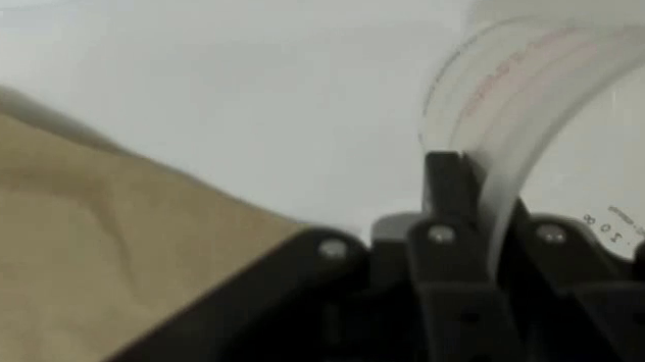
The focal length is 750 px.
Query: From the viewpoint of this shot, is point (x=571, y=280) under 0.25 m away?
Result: yes
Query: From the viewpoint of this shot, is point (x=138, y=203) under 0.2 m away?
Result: no
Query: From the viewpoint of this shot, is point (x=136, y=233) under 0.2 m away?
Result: no
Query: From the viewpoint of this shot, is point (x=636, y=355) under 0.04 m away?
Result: no
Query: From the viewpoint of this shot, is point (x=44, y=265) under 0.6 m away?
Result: yes
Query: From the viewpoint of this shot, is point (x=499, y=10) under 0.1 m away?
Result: no
